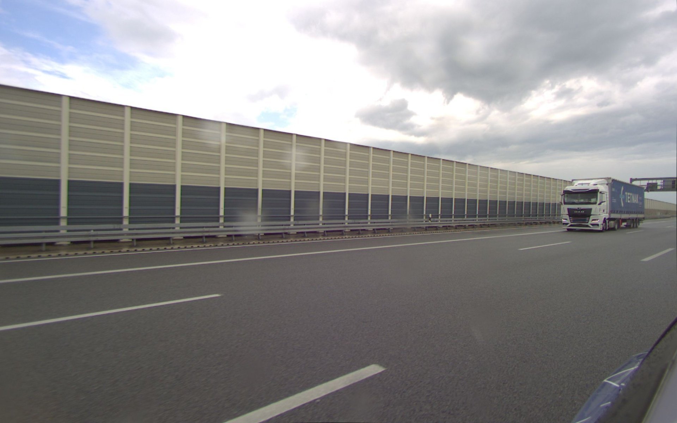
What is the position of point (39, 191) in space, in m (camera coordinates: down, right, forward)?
(-0.56, -10.62, 12.61)

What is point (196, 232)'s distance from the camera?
14.7m

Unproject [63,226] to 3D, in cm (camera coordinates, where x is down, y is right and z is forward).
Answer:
(65, -934, 1211)

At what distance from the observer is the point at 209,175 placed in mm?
16494

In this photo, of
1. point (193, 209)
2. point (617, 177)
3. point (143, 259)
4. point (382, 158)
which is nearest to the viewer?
point (143, 259)

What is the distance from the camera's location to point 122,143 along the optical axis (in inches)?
559

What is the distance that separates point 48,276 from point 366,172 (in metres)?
17.7

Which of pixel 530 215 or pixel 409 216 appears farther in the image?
pixel 530 215

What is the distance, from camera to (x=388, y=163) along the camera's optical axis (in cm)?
2416

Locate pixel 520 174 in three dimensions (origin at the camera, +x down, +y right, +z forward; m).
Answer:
(-3.42, 19.87, 37.34)

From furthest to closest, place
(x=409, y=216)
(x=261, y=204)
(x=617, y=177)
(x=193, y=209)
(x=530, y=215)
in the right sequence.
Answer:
(x=530, y=215), (x=617, y=177), (x=409, y=216), (x=261, y=204), (x=193, y=209)

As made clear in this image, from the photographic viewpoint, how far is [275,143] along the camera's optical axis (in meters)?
18.6

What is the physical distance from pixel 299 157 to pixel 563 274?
1419 centimetres

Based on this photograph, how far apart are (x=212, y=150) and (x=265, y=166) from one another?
2.84 m

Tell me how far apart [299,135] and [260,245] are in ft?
24.6

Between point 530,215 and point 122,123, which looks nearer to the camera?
point 122,123

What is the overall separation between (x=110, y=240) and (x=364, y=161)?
47.9 ft

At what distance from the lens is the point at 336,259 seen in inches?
412

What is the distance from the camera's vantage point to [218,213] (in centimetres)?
1675

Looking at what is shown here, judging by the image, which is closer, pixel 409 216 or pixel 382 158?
pixel 382 158

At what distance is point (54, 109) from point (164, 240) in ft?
20.0

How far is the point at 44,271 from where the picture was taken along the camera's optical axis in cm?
832

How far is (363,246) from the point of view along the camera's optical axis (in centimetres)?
1430
